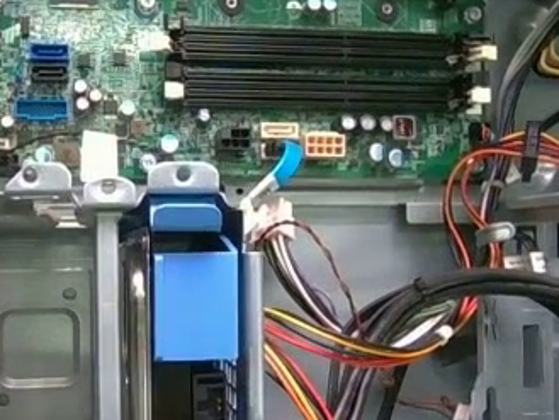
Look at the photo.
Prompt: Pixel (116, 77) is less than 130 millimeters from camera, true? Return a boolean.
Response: False

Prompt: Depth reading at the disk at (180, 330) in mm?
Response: 160 millimeters

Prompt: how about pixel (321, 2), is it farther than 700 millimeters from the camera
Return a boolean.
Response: False

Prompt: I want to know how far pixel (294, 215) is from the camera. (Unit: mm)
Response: 329 millimeters

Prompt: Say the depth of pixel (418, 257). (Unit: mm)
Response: 346 millimeters

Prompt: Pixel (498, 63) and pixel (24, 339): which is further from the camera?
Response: Pixel (498, 63)

